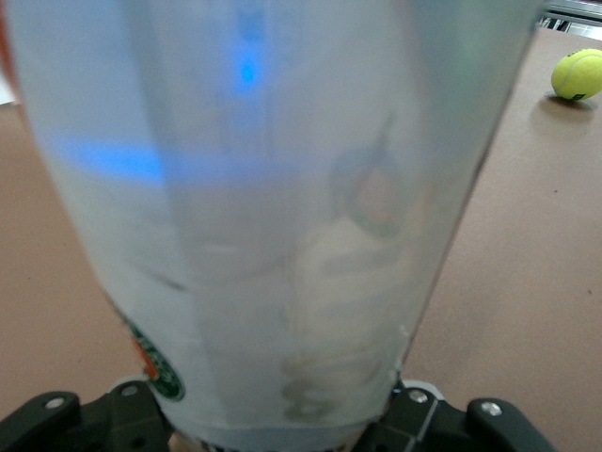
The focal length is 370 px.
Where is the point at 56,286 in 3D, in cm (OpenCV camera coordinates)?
(-15.0, 3.4, 21.9)

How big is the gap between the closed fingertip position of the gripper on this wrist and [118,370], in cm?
8.7

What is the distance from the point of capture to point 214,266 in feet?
0.221

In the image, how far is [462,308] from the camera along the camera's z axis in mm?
233

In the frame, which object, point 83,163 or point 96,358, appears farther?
point 96,358

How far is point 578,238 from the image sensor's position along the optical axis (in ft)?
0.971

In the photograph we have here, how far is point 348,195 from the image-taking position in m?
0.067

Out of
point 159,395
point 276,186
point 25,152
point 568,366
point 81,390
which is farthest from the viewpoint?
point 25,152

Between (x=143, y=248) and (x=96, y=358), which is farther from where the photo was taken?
(x=96, y=358)

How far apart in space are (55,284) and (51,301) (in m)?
0.013

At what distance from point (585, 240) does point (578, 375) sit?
138mm

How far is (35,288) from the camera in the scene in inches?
8.54

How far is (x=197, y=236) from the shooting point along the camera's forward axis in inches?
2.55

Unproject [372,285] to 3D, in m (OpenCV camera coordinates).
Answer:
(0.015, 0.012, 0.081)

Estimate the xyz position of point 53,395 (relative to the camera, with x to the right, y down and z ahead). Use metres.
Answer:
(-0.075, 0.050, 0.108)

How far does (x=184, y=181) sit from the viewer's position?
61mm

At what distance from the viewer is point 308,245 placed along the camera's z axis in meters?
0.068

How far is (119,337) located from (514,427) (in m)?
0.188

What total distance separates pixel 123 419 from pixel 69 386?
104 mm

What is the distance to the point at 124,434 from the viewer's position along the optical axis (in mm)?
89

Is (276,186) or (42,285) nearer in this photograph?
(276,186)

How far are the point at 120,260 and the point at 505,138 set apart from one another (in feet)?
1.490

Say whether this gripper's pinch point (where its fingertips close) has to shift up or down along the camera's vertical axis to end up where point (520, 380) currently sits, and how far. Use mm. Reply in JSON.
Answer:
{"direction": "down", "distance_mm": 21}

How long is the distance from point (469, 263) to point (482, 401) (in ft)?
0.563

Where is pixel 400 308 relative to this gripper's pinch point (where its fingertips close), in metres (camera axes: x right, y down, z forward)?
(0.059, -0.023, 0.019)

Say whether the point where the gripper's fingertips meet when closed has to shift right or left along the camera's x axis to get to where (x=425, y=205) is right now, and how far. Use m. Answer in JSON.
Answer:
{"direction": "right", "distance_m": 0.059}

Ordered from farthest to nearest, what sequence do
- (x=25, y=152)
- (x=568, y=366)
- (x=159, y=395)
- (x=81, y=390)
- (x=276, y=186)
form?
(x=25, y=152) → (x=568, y=366) → (x=81, y=390) → (x=159, y=395) → (x=276, y=186)
